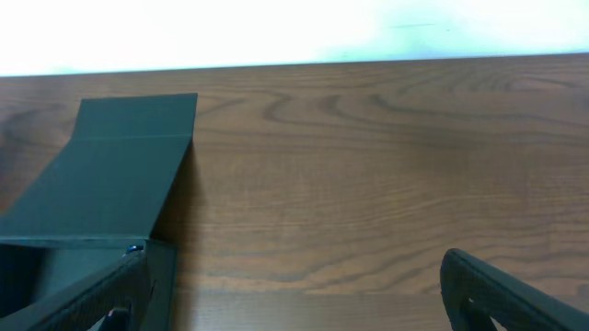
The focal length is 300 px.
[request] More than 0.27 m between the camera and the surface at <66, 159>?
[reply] Yep
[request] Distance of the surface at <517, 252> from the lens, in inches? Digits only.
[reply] 14.5
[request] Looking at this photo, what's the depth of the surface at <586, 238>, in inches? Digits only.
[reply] 14.4
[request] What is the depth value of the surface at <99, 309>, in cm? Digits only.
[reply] 7.5
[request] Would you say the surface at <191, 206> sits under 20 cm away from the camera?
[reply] Nope
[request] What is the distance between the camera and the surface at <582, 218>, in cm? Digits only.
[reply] 37.6
